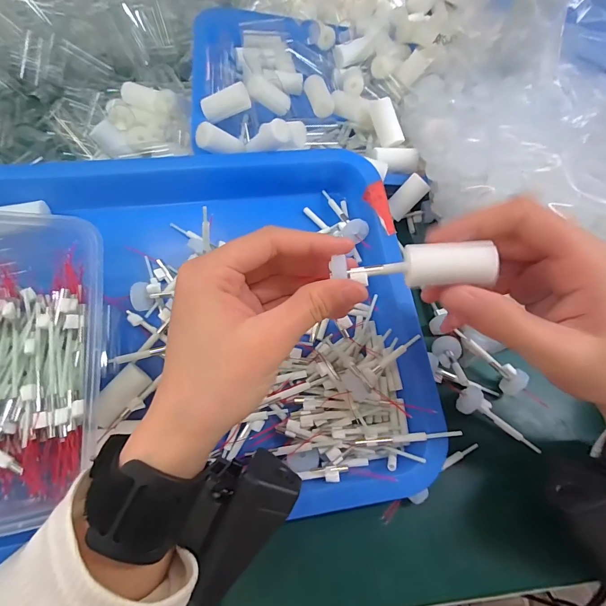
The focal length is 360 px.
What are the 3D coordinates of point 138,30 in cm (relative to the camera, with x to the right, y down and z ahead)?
(-17.6, -29.1, 38.0)

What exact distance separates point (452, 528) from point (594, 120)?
29.1 centimetres

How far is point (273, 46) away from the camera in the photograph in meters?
0.37

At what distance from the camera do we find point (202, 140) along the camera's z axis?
0.29 meters

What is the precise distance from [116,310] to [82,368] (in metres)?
0.05

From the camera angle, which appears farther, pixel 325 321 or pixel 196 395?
pixel 325 321

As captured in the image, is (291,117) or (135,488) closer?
(135,488)

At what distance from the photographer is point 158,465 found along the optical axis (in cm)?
14.9

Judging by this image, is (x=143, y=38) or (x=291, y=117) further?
(x=143, y=38)

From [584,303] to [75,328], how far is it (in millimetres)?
267

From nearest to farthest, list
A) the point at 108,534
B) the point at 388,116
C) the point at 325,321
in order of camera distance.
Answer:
1. the point at 108,534
2. the point at 325,321
3. the point at 388,116

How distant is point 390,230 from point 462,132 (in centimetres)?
10.7

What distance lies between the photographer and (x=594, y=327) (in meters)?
0.16

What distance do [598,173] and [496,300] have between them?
6.89 inches

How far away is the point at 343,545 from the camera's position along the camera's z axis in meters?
0.23

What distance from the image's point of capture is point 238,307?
16.5 centimetres

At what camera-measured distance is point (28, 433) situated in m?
0.20

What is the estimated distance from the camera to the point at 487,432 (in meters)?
0.25

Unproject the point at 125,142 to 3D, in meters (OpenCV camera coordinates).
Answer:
(-0.158, -0.143, 0.317)

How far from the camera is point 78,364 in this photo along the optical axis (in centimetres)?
21.4

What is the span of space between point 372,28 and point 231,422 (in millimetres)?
422

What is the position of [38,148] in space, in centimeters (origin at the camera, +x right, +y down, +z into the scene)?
(-26.6, -15.5, 35.8)

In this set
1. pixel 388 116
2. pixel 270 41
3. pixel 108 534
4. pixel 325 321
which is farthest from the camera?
pixel 270 41
